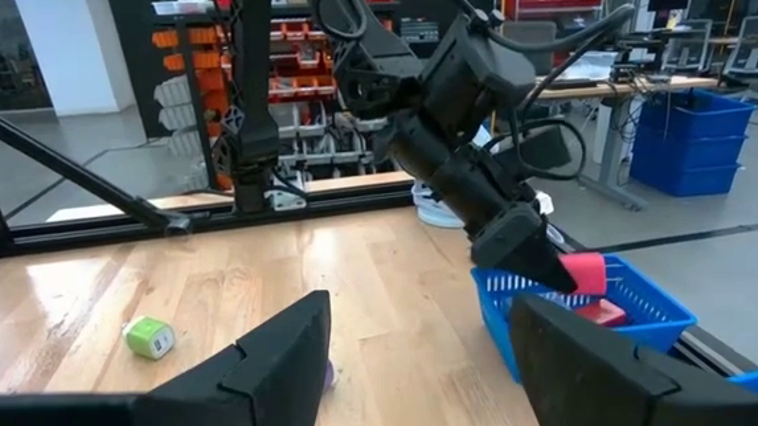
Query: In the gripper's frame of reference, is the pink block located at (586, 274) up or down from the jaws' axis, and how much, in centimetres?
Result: Move 10.8cm down.
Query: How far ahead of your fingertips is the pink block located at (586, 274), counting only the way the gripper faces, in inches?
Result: About 9.2in, forward only.
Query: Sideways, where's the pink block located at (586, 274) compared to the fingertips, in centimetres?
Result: From here, 17.0cm to the right.
